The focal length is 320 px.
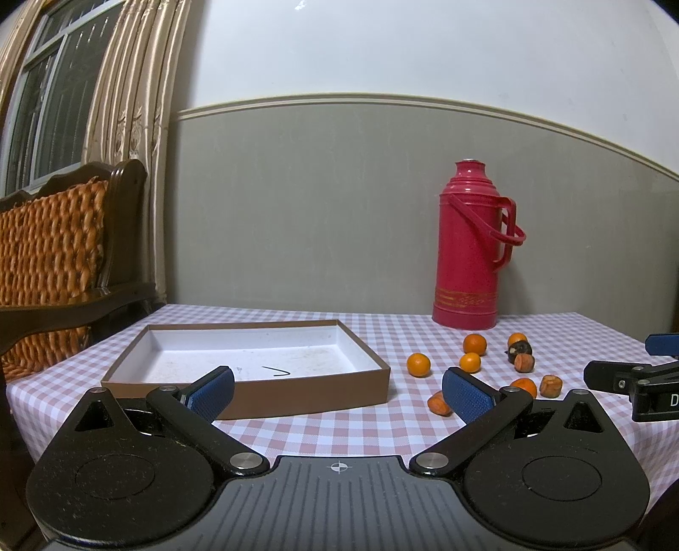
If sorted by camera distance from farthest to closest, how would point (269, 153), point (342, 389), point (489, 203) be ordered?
point (269, 153)
point (489, 203)
point (342, 389)

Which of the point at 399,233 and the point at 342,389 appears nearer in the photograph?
the point at 342,389

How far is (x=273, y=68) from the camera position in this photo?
724 millimetres

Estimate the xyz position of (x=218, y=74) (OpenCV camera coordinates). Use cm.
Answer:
(-35.9, -64.7, 73.3)

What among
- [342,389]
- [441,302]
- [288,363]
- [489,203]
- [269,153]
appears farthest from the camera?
[269,153]

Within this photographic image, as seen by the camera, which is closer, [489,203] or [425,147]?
[489,203]

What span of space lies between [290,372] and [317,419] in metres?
0.121

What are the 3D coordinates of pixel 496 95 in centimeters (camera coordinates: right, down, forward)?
(44.9, -56.0, 69.5)

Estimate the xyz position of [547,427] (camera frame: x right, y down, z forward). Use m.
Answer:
(0.055, 0.036, 0.065)

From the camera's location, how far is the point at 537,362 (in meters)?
0.451

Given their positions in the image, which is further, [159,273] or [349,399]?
[159,273]

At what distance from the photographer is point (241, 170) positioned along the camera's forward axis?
2.495 feet

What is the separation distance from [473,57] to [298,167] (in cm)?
62.4

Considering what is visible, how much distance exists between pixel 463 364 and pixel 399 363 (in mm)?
99

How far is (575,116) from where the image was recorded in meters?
0.676

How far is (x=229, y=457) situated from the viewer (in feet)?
0.201

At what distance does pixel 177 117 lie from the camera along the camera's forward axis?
737 millimetres

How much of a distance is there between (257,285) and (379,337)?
0.376 meters

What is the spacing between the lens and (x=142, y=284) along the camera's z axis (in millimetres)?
700

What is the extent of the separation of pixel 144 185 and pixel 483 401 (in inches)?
35.66

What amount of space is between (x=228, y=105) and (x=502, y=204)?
0.741m

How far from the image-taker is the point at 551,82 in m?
0.663

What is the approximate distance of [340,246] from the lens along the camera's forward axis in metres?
0.781
